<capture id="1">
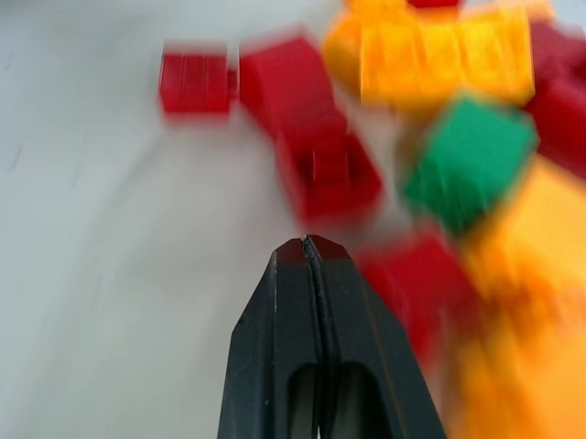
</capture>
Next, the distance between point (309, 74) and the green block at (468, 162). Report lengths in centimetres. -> approximately 6.5 cm
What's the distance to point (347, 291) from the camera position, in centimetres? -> approximately 6.7 cm
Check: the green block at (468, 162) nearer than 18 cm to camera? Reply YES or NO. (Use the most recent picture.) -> YES
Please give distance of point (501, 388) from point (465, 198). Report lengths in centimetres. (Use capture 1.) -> approximately 5.4 cm
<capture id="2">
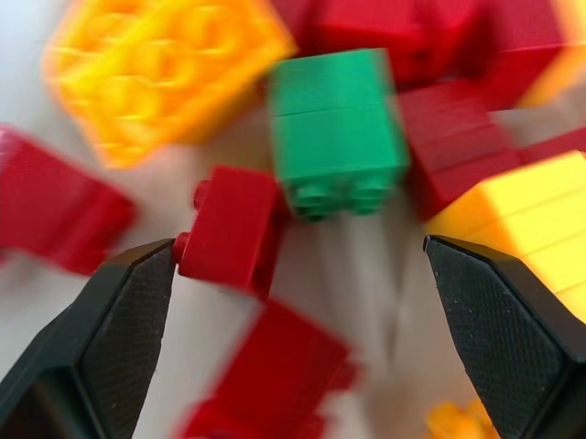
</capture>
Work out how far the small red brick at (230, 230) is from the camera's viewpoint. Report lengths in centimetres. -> approximately 9.5 cm
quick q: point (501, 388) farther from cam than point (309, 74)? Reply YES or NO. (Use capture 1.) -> NO
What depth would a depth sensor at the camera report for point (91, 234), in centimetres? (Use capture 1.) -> approximately 13.0 cm
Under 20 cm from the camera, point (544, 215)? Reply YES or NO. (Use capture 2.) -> YES
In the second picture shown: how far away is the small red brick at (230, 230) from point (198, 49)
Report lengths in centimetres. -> approximately 4.6 cm
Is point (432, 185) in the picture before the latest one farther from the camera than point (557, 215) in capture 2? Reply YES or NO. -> YES
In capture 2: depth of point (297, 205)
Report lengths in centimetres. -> approximately 10.3 cm
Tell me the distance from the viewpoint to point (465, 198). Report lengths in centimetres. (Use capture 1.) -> approximately 11.2 cm
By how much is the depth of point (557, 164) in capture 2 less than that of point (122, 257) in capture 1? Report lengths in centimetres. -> 3.5 cm
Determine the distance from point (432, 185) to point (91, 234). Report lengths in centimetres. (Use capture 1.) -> approximately 12.0 cm
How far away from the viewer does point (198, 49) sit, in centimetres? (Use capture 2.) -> approximately 8.8 cm
